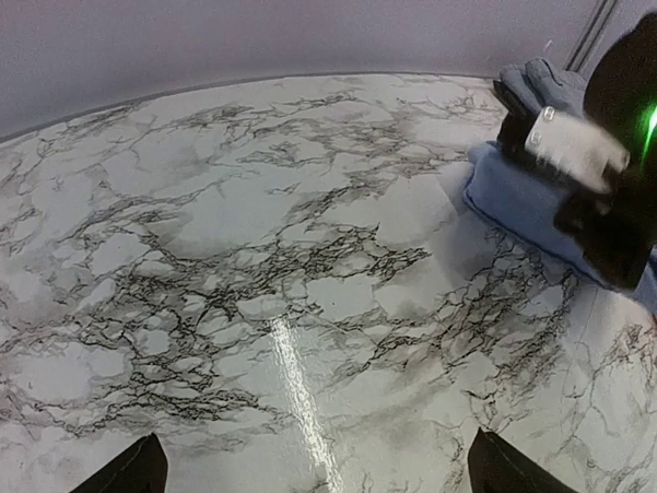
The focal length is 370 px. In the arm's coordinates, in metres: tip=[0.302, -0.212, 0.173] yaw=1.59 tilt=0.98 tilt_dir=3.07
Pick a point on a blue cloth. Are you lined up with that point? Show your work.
Blue cloth: pixel (507, 196)
Spot straight below the gripper: (288, 466)
Offset right in the image ≈ 0.194 m
Offset up in the image ≈ 0.214 m
Image right, in the arm's axes = (cos(yaw), sin(yaw)) = (cos(1.59), sin(1.59)) = (-0.019, 1.000)
Image up, in the arm's axes = (-sin(yaw), cos(yaw)) = (-1.000, -0.019)
Move = offset right × image right + offset up × image up = 0.194 × (-0.019, 1.000) + 0.214 × (-1.000, -0.019) = (-0.218, 0.190) m
Goal = tip + move = (0.302, -0.212) + (-0.218, 0.190) = (0.084, -0.022) m
Length of the move = √((-0.218)² + 0.190²) = 0.289 m
Lined up (within 0.02 m)? 0.289 ≥ 0.02, so no
